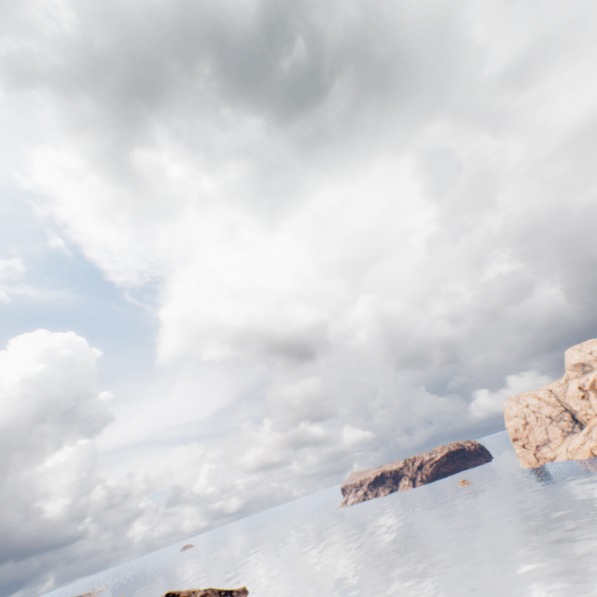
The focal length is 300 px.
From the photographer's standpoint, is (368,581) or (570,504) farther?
(570,504)

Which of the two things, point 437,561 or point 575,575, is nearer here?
point 575,575

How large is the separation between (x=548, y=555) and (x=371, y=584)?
36.2 metres

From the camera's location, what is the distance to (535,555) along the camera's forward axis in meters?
55.5

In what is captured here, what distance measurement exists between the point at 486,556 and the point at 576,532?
17.9m

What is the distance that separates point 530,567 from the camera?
2053 inches

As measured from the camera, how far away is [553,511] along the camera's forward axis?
2857 inches

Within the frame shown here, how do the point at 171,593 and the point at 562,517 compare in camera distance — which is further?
the point at 171,593

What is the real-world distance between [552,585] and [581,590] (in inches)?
171

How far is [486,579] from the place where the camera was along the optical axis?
53.0 m

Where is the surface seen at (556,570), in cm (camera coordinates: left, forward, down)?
(-4215, 4878, 4444)

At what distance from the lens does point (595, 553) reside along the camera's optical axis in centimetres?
4972

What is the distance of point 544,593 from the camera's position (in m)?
44.1

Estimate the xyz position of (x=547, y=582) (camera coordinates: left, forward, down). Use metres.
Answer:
(-38.70, 46.47, 44.22)

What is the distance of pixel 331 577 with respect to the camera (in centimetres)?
7888

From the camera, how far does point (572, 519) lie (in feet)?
214

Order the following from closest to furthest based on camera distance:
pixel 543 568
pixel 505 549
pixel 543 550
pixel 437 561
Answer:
pixel 543 568 → pixel 543 550 → pixel 505 549 → pixel 437 561

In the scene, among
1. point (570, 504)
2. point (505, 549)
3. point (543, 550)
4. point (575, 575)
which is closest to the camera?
point (575, 575)

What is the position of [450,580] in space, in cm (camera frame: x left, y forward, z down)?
(-2893, 5697, 5385)

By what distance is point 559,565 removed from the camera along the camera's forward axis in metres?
49.8

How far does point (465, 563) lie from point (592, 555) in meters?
22.2

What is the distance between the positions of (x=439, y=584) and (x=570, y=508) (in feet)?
133

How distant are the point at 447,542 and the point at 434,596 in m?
28.1
